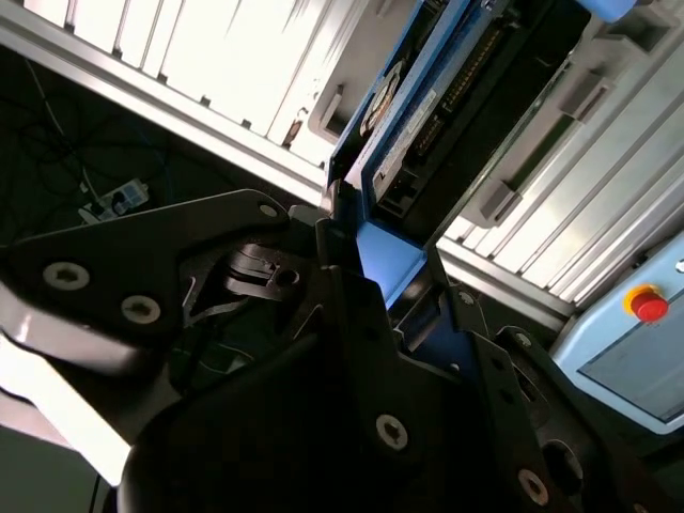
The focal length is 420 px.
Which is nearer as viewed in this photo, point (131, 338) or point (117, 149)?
point (131, 338)

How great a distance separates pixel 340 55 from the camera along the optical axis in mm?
353

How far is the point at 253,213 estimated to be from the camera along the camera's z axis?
0.11 m

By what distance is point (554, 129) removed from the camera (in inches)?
14.45

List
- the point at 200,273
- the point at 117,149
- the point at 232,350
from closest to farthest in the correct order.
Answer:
the point at 200,273, the point at 117,149, the point at 232,350

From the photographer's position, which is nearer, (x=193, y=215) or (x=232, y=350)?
(x=193, y=215)

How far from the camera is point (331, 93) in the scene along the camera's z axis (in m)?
0.36

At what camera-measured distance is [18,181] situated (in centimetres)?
128.2

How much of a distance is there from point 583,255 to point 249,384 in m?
0.46

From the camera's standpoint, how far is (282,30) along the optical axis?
0.34 metres

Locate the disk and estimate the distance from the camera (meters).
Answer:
(412, 112), 0.137 meters

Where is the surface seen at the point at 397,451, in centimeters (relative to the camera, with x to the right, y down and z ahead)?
(0.8, 2.9, 6.2)

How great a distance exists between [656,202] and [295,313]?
1.469 feet

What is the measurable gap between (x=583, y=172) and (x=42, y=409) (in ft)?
1.46

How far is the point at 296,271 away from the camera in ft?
0.36

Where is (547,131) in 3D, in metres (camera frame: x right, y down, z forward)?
(0.183, -0.108, 0.371)

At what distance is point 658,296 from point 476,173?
397mm

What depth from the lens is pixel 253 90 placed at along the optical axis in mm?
367
